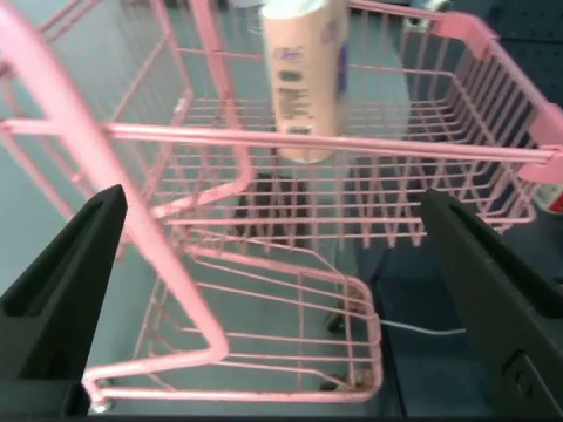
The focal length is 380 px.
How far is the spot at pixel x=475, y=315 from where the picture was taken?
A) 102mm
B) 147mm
A

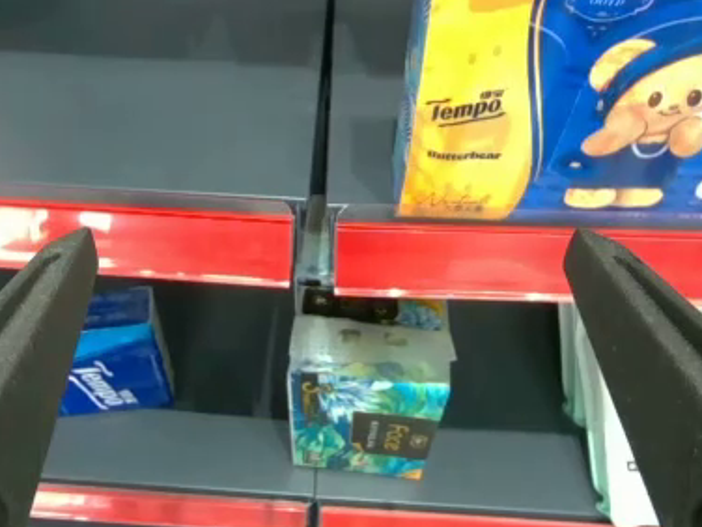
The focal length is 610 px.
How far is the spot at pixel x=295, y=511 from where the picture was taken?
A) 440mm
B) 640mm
B

